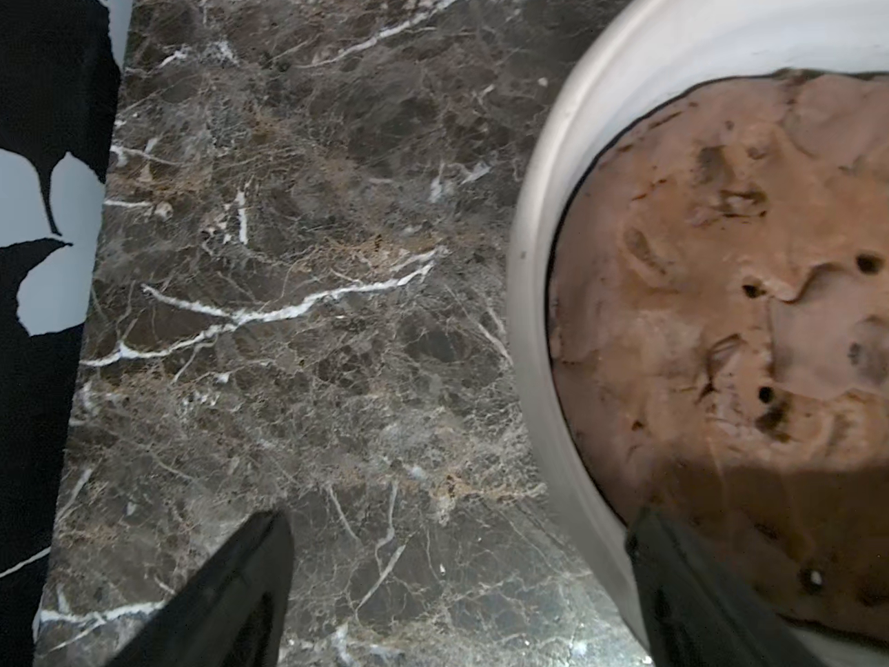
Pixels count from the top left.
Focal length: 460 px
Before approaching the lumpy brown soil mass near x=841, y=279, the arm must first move 5 in right and 1 in up.
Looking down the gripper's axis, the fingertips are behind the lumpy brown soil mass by 3 in.
